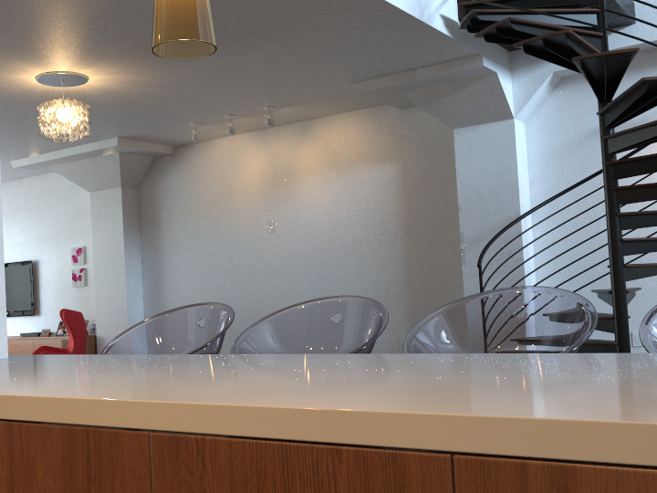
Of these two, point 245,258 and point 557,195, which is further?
point 245,258

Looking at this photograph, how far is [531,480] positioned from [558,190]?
7006 millimetres

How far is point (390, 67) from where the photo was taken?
23.8 feet

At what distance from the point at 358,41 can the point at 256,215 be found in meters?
3.55

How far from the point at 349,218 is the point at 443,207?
1.11m

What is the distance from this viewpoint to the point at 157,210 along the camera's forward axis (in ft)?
34.3

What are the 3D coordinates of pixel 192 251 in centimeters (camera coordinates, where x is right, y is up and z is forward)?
(-171, -6, 1011)

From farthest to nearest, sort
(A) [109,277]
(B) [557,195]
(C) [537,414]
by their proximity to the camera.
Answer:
(A) [109,277] → (B) [557,195] → (C) [537,414]

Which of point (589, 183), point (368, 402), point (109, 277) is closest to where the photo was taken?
point (368, 402)

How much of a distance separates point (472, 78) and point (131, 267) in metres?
5.19

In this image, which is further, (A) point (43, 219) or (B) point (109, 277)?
(A) point (43, 219)

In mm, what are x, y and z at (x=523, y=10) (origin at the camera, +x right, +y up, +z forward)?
(1276, 1551, 5451)

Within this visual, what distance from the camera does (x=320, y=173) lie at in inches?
359

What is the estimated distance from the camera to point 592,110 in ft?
24.9

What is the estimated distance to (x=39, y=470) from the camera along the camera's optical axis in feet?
5.04

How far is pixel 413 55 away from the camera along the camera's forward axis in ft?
22.8

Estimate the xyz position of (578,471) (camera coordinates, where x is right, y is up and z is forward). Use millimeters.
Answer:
(303, -274, 1003)

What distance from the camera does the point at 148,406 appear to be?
1.38 metres

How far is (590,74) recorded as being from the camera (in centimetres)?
560

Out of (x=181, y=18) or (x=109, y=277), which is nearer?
(x=181, y=18)

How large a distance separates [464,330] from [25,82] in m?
5.62

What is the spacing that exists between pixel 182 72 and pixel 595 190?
3658mm

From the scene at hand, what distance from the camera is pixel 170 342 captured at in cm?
315
